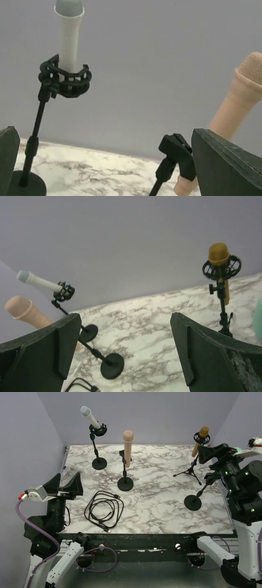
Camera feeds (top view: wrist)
Give the horizontal offset in the image from the fingertips to the white microphone at [69, 26]. Answer in cm.
left by 7.8cm
Give the horizontal offset in the image from the fingertips to the pink microphone at [240, 103]. Answer in cm.
right by 15.9cm
What advance is still needed to bring the fingertips level with the pink microphone at [240, 103]? Answer in cm.
approximately 15.6cm
